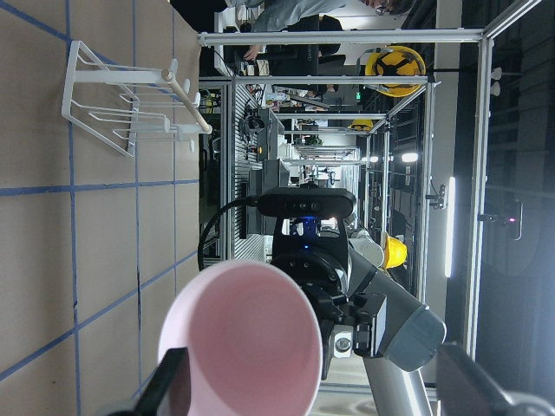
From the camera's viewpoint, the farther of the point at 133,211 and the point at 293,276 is the point at 133,211.
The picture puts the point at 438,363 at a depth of 0.144 meters.
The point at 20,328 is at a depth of 0.552 meters.
